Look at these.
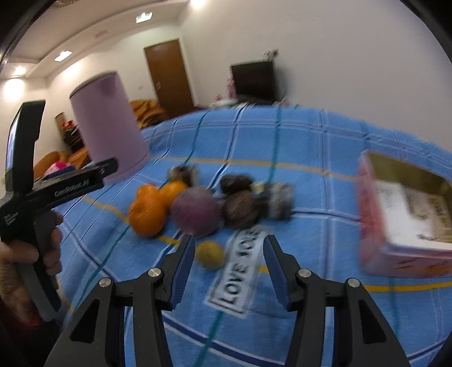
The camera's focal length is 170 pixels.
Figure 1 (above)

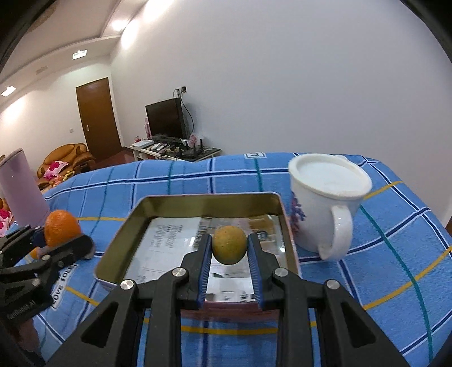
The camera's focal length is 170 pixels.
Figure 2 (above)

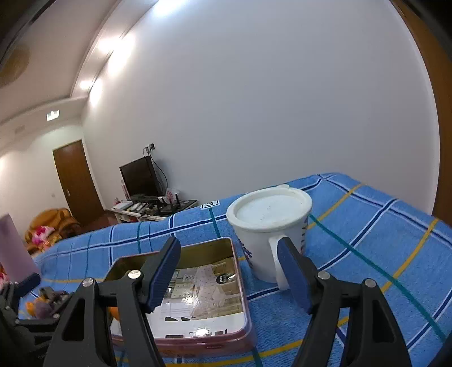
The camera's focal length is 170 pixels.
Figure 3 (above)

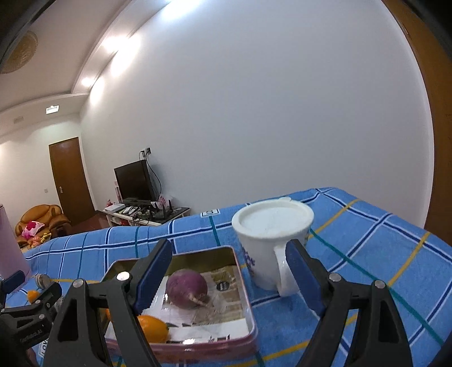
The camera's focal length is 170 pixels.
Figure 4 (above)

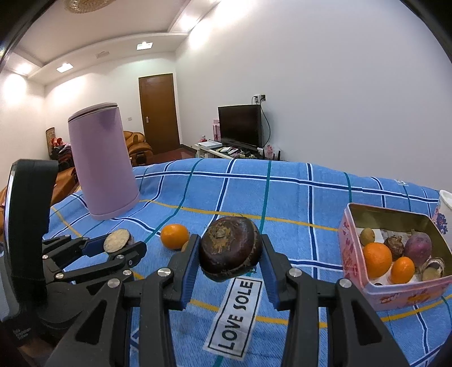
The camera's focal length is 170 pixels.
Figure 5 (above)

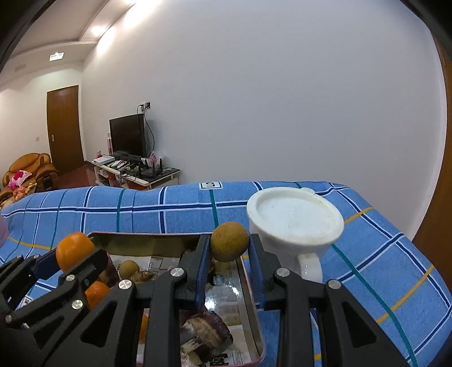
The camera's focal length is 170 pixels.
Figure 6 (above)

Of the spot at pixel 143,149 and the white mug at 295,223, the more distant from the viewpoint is the spot at pixel 143,149.
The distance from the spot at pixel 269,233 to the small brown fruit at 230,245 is 39 millimetres.
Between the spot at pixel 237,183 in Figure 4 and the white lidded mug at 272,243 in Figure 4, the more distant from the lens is the spot at pixel 237,183 in Figure 4.
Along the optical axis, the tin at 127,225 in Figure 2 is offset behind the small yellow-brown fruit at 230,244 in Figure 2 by 89 millimetres.
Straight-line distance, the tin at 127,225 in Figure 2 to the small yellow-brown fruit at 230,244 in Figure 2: 162 millimetres.
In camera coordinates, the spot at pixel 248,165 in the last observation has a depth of 1206 millimetres.
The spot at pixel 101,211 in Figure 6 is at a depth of 232 millimetres.
